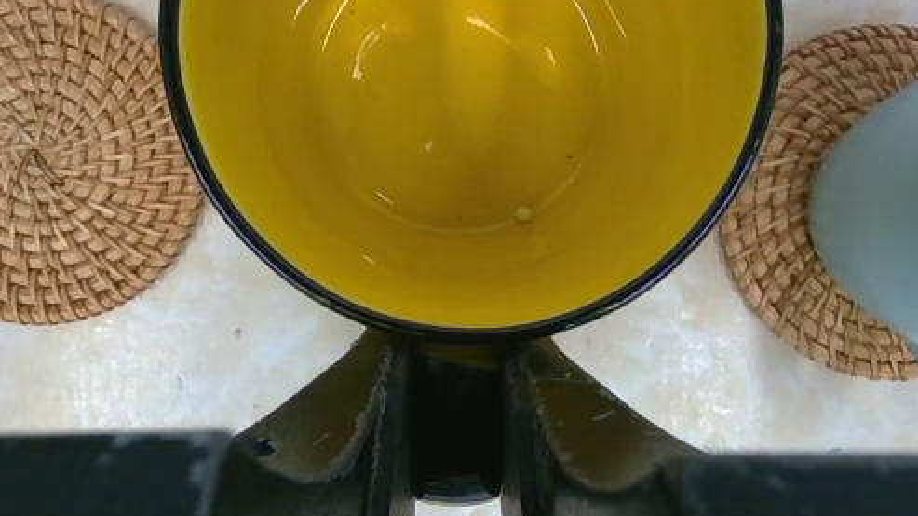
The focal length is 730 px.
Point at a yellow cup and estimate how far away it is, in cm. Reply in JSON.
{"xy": [473, 2], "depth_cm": 13.6}
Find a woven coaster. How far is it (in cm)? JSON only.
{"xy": [30, 183], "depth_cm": 21.0}
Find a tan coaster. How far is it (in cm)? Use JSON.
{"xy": [838, 75], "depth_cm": 21.7}
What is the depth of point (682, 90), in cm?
11.9
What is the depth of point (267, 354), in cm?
21.6
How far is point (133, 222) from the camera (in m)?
0.211
